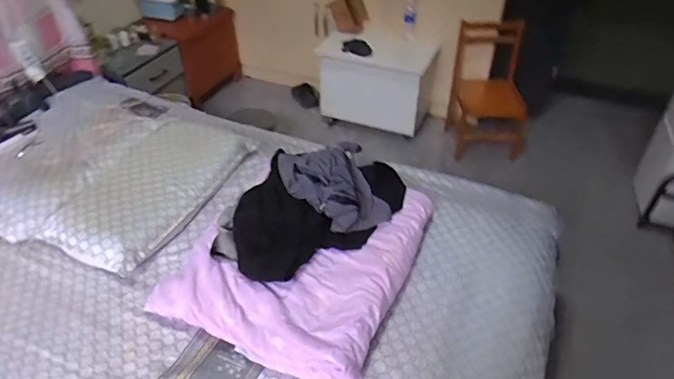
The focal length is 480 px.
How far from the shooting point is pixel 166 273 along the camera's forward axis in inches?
54.83

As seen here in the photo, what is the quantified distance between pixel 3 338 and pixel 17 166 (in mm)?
716

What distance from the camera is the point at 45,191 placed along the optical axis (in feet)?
5.079

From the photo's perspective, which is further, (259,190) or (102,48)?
(102,48)

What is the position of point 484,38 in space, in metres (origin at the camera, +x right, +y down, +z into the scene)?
(0.739, -0.754, 2.398)

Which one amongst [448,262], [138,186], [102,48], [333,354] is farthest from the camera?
[102,48]

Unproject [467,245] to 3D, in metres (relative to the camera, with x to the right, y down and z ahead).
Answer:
(0.391, 0.169, 1.441)

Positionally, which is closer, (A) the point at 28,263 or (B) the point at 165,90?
(A) the point at 28,263

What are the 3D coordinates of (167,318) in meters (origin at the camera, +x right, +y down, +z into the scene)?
(-0.442, 0.336, 1.249)

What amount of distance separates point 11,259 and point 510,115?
2.298 metres

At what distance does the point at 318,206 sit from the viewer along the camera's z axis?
53.72 inches

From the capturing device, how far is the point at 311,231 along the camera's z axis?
4.562ft

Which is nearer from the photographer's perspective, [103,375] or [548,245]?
[103,375]

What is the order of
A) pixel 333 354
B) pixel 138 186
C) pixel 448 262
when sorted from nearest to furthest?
pixel 333 354 → pixel 448 262 → pixel 138 186

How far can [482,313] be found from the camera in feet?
4.129

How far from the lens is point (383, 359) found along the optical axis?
1156 mm

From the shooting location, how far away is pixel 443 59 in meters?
2.587

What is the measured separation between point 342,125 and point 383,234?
5.463ft

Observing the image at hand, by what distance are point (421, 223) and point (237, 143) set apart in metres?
0.713

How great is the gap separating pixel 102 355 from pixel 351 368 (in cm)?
63.2

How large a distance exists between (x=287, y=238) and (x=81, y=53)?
1524 millimetres

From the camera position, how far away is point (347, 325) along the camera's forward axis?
3.708 feet

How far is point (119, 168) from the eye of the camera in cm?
157.9
